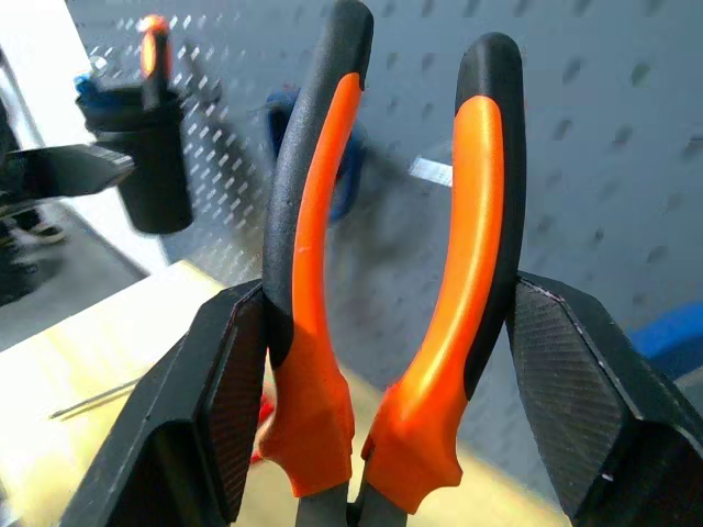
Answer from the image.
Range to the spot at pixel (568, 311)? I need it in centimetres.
approx. 7.3 centimetres
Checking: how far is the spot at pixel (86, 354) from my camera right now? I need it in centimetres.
approx. 52.7 centimetres
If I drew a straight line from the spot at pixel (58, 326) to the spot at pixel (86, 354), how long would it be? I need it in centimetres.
approx. 9.3 centimetres
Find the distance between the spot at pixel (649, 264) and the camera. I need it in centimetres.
approx. 20.3 centimetres
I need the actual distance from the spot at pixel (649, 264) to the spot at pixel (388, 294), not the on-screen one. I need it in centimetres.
approx. 18.9 centimetres
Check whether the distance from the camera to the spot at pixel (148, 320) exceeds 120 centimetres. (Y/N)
N
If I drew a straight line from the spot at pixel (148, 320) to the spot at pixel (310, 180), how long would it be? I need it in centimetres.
approx. 54.7 centimetres
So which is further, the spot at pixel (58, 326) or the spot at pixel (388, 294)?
the spot at pixel (58, 326)
